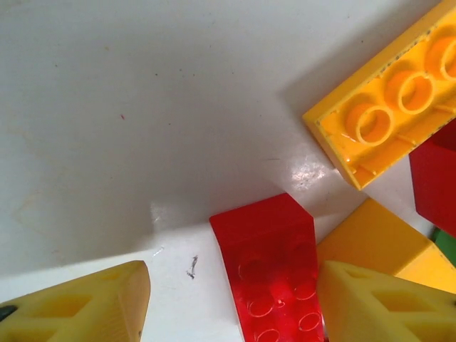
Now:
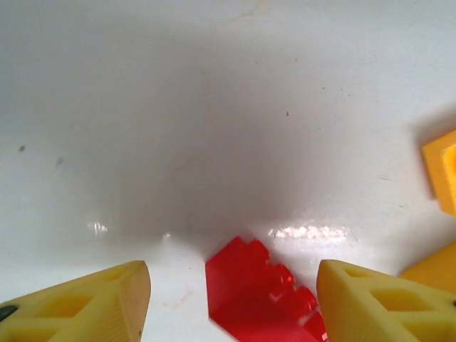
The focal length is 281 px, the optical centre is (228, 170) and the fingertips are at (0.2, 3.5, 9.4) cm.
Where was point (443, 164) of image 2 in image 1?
[323, 135]
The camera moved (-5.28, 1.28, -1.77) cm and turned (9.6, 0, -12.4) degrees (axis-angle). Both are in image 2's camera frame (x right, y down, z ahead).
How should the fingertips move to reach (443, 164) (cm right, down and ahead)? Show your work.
Match in image 1: (323, 135)
Lens distortion: small
Without the rotation = (323, 135) rotated by (-9.6, 0, 12.4) degrees = (323, 203)
Disparity in x = 323 - 443 = -120 px
Pixels from centre = 323 - 228 = 95 px
Depth = (focal length * move right - pixels from centre * move ahead) / disparity = (281 * (-5.28) - 95 * (-1.77)) / (-120) = (-1483.68 - (-168.15)) / (-120) = -1315.53 / (-120) = 11.0 cm
Right of the camera ≈ 8.6 cm
Down from the camera ≈ -0.3 cm
Offset = (right, down, depth) - fingertips = (8.6, -0.3, 11.0) - (0.2, 3.5, 9.4) = (8.4, -3.8, 1.6) cm
Between the fingers? no
